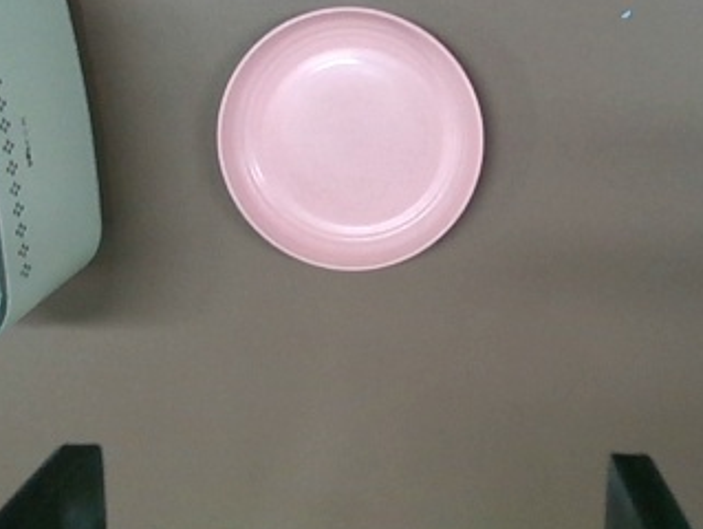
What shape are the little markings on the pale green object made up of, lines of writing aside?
Small diamond-like flower shapes
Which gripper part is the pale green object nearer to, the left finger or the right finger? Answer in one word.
Left
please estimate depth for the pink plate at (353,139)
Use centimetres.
About 65.3 cm
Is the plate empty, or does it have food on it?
It's empty
